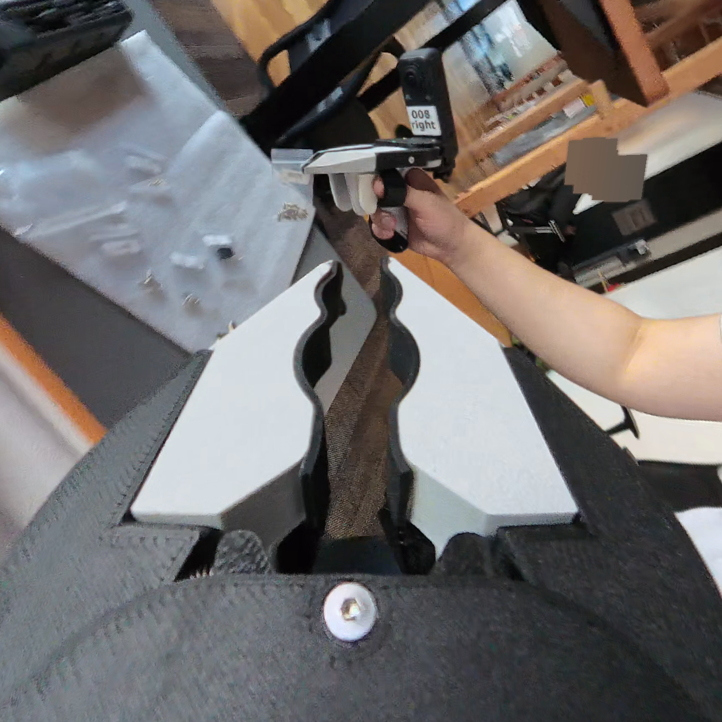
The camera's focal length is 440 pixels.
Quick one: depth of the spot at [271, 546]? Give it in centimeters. 8.0cm
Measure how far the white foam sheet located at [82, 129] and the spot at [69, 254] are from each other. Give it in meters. 0.126m
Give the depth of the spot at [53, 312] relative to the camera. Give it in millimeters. 297mm
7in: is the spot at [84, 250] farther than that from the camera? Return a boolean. True
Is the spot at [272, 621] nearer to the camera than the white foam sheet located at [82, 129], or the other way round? The spot at [272, 621]
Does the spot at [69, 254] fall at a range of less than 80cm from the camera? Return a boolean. True
